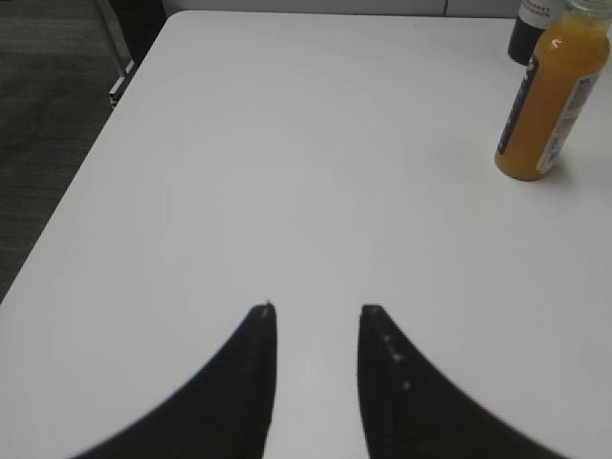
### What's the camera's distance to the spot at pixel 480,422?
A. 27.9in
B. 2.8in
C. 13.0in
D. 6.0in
B

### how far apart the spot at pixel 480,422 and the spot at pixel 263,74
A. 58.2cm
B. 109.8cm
A

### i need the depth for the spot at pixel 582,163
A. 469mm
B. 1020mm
A

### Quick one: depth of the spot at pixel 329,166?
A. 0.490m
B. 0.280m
A

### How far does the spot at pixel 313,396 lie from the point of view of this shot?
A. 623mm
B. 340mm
B

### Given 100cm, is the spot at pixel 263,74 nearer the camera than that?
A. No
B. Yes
B

